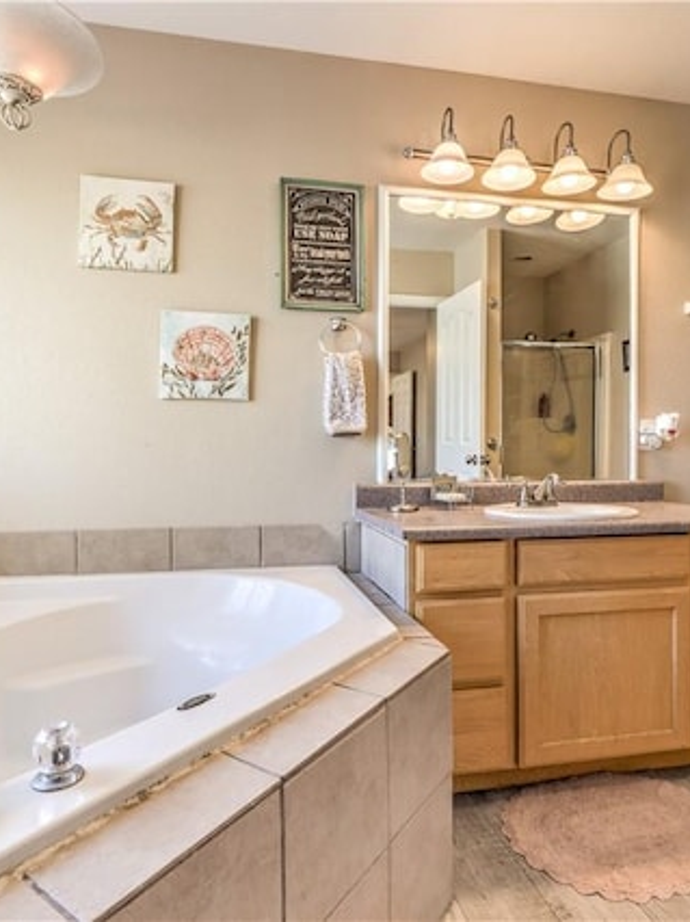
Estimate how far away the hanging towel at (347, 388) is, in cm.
197.6
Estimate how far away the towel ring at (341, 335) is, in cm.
203.3
